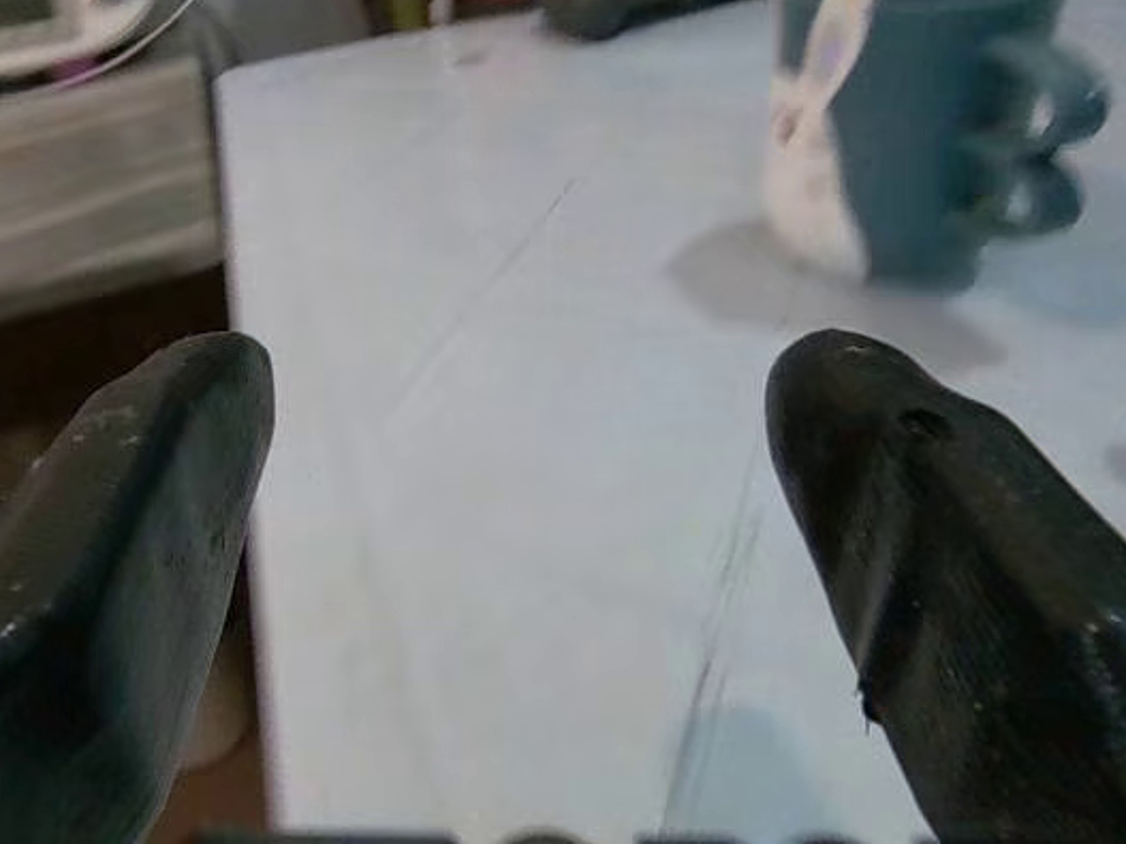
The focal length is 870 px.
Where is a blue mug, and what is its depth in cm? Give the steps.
Pixel: (872, 172)
Edge pixels: (772, 112), (1101, 123)
Span in pixels = √((1101 − 772)² + (123 − 112)²) = 329 px
True span ≈ 9.2 cm
Depth = focal length × true span / span in pixels = 870 × 9.2 / 329 = 24.3 cm
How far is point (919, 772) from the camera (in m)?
0.07
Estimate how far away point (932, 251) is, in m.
0.28
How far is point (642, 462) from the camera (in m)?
0.24
